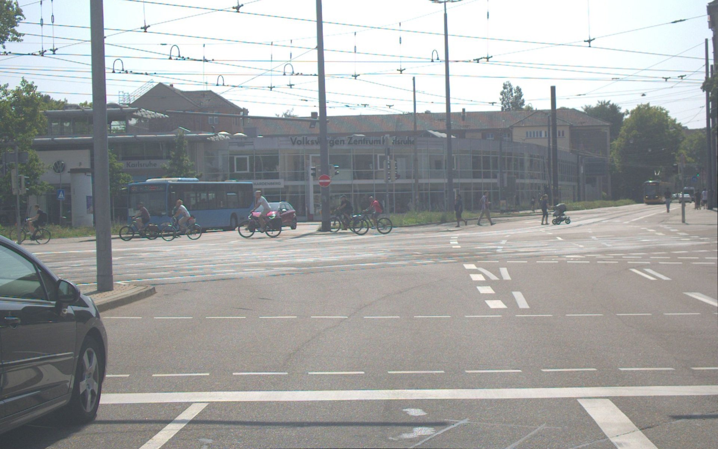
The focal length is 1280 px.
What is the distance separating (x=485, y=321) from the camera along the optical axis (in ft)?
54.7

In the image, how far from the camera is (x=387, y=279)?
24770mm

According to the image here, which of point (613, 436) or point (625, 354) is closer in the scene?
point (613, 436)

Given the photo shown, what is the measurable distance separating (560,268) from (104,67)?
11561 millimetres

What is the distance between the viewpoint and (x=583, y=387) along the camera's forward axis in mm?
10671

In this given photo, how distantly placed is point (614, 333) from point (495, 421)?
6482 millimetres

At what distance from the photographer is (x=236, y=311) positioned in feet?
59.7

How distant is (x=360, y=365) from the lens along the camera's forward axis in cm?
1206

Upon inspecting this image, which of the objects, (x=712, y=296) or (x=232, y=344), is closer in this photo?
(x=232, y=344)

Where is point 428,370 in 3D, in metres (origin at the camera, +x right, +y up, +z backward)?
(0.66, -1.37, -11.70)

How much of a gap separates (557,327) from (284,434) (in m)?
8.03

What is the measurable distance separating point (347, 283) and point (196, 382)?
516 inches

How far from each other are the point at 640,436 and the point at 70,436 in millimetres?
3743

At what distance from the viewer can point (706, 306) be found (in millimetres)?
19121

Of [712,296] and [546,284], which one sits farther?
[546,284]

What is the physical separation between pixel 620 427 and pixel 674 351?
475cm

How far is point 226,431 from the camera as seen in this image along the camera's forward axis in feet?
28.4

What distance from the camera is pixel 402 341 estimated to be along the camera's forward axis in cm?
1414

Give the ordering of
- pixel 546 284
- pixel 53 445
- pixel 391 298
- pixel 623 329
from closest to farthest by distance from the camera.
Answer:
pixel 53 445, pixel 623 329, pixel 391 298, pixel 546 284

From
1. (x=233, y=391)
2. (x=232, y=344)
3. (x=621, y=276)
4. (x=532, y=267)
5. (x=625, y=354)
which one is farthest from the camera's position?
(x=532, y=267)

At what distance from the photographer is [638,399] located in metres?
10.0

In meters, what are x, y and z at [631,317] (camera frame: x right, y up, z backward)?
(3.76, -1.32, -17.50)

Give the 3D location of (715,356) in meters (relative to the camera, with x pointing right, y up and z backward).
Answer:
(3.63, -1.37, -12.96)
